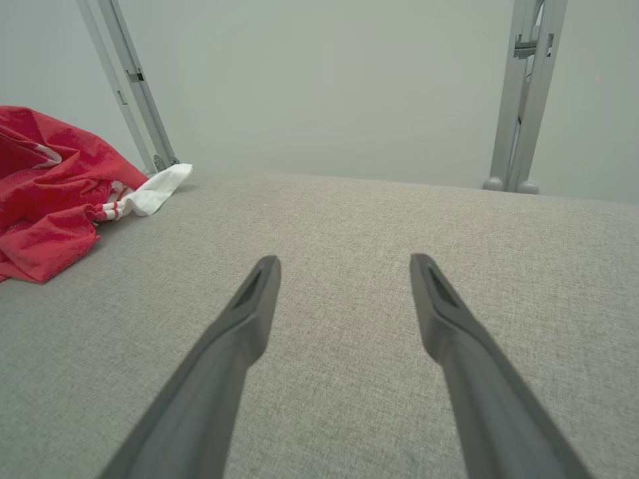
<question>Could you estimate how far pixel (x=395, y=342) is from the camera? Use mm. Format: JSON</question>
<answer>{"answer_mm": 203}</answer>
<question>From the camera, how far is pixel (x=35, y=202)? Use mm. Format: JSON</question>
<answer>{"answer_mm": 346}</answer>
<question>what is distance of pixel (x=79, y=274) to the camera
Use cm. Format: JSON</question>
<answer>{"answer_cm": 32.4}</answer>
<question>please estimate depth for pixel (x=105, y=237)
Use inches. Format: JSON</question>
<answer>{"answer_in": 15.0}</answer>
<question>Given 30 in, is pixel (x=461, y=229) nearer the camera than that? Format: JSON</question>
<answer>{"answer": true}</answer>
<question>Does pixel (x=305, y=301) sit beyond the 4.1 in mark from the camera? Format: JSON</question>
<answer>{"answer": true}</answer>
